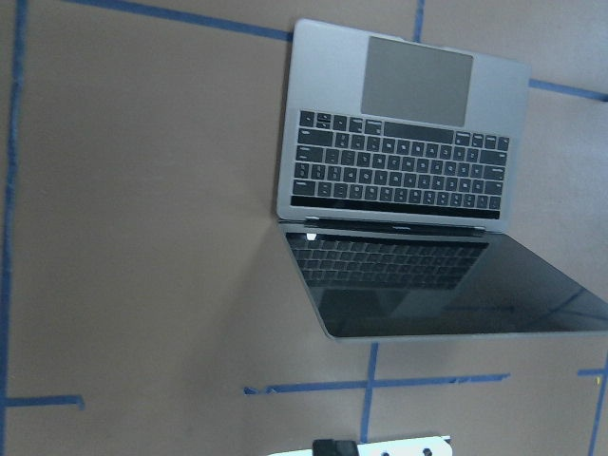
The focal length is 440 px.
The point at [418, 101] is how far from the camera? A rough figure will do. The distance from the camera to the point at [418, 101] is 51 centimetres.
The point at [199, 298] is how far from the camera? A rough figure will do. The distance from the camera to the point at [199, 298] is 48 centimetres.
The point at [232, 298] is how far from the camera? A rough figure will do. The distance from the camera to the point at [232, 298] is 49 centimetres.
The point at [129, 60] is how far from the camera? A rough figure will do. The distance from the camera to the point at [129, 60] is 43 centimetres.
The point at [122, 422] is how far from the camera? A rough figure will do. The distance from the camera to the point at [122, 422] is 47 centimetres.
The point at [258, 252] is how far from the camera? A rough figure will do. The distance from the camera to the point at [258, 252] is 49 centimetres.
